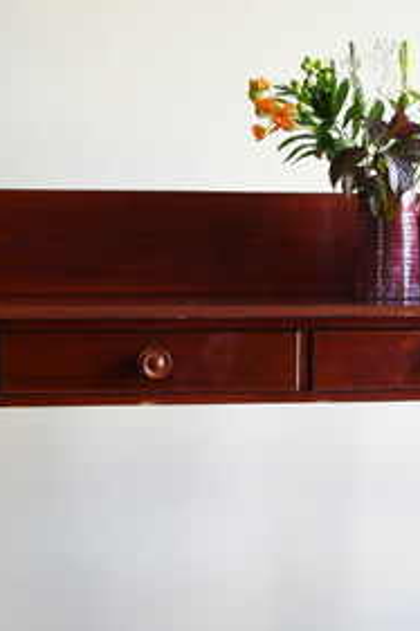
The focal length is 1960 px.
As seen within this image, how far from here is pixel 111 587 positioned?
3768 mm

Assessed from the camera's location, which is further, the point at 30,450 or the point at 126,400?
the point at 30,450

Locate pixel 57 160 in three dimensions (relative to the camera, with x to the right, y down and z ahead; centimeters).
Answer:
(-29, -29, 371)

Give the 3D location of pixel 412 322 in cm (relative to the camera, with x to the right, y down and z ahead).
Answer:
(31, 1, 305)

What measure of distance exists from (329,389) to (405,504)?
0.93 metres

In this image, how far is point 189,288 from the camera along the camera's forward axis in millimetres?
3402

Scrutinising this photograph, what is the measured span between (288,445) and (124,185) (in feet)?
1.97

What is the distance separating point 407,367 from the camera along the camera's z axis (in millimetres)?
3053

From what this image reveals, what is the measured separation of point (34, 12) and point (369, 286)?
0.91m

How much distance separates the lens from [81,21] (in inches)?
146

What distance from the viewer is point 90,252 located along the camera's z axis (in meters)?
3.36

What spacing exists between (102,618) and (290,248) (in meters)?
0.84

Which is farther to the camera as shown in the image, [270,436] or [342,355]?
[270,436]

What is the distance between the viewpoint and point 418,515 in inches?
154

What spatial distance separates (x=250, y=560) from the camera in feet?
12.6

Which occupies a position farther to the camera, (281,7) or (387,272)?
(281,7)

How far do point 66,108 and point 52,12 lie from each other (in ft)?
0.60

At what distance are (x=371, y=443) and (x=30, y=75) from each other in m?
0.98

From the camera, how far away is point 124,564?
12.4ft

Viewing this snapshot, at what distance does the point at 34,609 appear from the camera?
373 cm

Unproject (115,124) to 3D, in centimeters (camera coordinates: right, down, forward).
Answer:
(-18, -36, 373)
